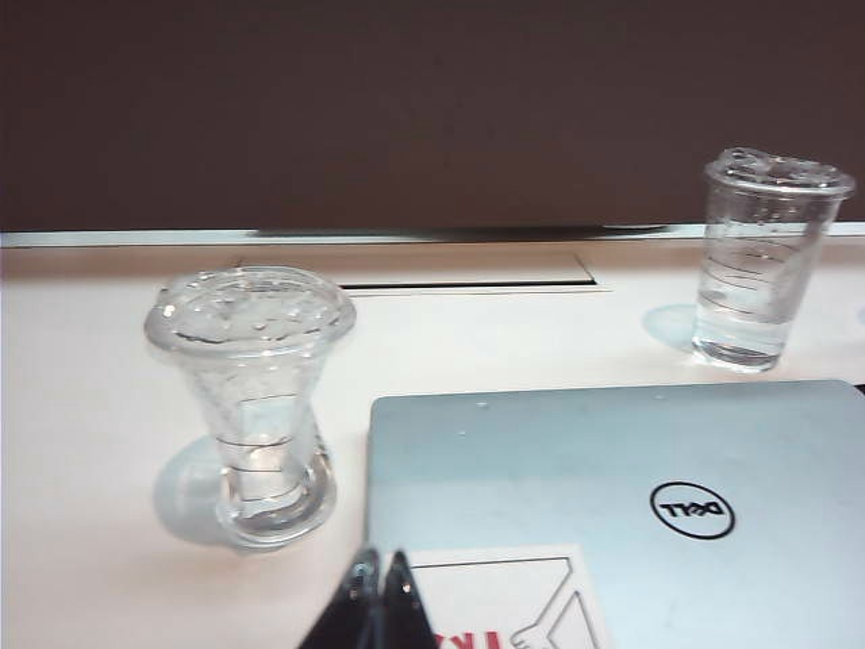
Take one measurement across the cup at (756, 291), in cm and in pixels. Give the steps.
Actual size ≈ 16.7 cm
Edges: (741, 371), (784, 156)
Apparent size = √((784 - 741)² + (371 - 156)²) = 219 px
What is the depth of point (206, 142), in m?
0.678
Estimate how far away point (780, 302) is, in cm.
45.5
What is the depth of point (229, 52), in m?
0.634
